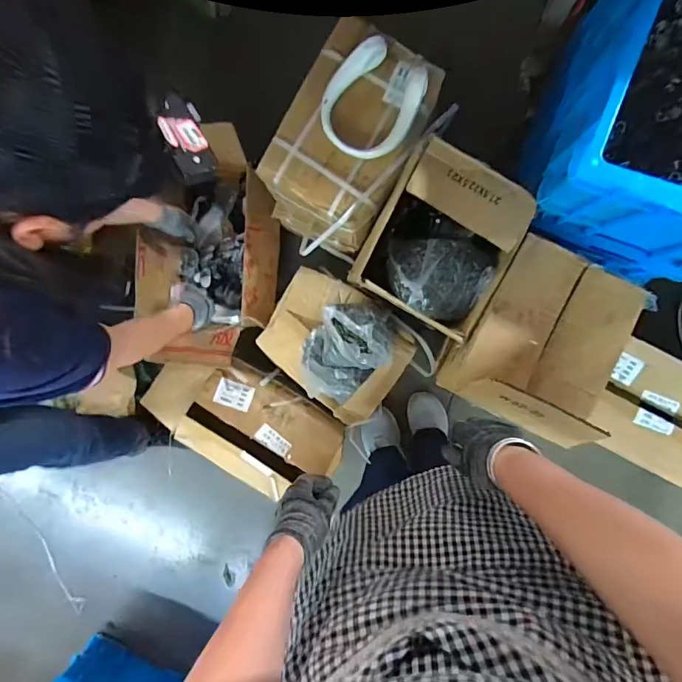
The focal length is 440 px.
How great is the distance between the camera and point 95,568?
133.9 centimetres

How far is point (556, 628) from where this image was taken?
34.6 cm

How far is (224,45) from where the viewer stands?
116.9 cm

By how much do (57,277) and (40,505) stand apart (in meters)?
1.15

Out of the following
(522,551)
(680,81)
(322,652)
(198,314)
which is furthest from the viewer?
(198,314)

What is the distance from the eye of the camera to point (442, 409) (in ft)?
3.63

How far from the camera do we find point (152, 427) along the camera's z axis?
110.1cm

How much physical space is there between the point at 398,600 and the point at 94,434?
758mm

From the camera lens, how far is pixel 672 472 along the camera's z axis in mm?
917

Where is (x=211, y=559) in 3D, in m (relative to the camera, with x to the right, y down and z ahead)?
(-0.366, 0.616, 1.230)

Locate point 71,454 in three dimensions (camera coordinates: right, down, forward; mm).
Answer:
(-530, 223, 858)

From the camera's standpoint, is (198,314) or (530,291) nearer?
(530,291)

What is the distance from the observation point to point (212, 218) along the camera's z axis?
1.12 metres

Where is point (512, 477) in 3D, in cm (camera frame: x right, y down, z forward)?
(17.1, 13.7, 43.4)

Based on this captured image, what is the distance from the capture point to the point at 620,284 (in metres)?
0.77

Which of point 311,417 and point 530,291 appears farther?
point 311,417

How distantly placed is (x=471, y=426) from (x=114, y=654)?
133.1 cm

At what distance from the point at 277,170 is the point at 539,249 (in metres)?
0.50

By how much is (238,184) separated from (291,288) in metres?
0.30

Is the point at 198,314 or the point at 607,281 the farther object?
the point at 198,314

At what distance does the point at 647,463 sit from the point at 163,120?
42.31 inches

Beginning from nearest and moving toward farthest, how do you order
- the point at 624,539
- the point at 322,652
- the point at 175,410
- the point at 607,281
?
the point at 624,539 < the point at 322,652 < the point at 607,281 < the point at 175,410

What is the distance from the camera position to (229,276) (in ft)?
3.73
